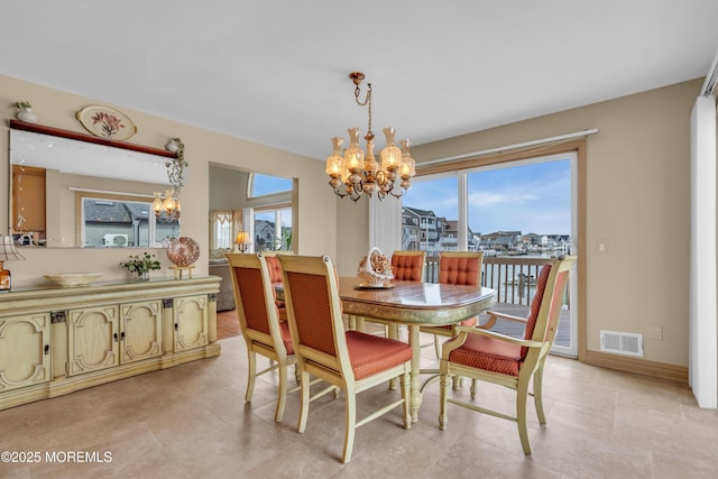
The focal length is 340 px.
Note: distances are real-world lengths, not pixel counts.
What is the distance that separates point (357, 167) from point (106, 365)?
2.59 metres

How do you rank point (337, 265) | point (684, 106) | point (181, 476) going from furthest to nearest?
point (337, 265), point (684, 106), point (181, 476)

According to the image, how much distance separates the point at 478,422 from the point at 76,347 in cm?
300

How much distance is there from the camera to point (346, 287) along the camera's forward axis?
2.56 meters

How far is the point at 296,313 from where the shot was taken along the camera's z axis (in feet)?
6.37

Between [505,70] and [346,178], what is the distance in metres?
1.48

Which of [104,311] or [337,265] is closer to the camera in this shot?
[104,311]

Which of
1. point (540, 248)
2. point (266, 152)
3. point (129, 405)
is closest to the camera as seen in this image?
point (129, 405)

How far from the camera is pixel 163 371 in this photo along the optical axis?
9.91 ft

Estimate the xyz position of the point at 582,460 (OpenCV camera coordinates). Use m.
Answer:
(1.16, 1.15, 1.75)

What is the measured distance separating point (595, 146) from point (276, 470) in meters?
3.67

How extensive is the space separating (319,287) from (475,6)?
1.78 meters

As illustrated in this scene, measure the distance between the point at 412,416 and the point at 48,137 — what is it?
363cm

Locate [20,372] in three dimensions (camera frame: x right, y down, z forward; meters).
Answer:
(-2.39, 0.94, 2.39)

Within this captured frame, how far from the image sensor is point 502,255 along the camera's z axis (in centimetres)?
410

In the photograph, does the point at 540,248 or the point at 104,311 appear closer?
the point at 104,311

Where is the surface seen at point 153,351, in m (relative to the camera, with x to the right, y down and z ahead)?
(-1.84, 1.00, 3.03)

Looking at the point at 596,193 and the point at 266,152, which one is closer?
the point at 596,193

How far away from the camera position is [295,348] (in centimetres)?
199

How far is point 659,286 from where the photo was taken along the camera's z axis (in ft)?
9.48

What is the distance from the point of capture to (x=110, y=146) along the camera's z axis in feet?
10.4

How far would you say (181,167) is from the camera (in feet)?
11.9

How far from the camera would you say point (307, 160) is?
505 cm
